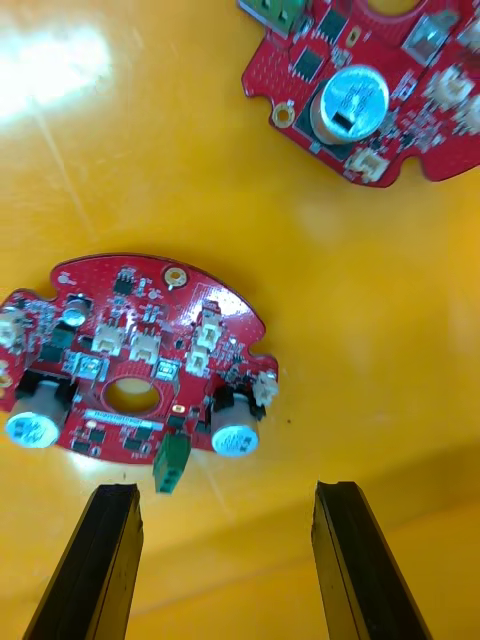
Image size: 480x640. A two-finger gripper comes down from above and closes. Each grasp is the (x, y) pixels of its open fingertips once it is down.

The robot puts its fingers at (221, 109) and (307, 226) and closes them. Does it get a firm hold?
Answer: No

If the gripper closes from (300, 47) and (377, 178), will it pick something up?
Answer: Yes

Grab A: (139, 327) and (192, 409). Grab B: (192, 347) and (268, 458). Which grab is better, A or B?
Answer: B

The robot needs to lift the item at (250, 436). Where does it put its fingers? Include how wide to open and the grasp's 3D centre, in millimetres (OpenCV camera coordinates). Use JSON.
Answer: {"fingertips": [[222, 369], [264, 438]], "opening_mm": 38, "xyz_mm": [5, 34, 138]}

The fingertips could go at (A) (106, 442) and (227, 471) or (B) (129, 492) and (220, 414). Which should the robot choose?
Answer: A

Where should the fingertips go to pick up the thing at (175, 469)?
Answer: [[131, 443], [204, 466]]

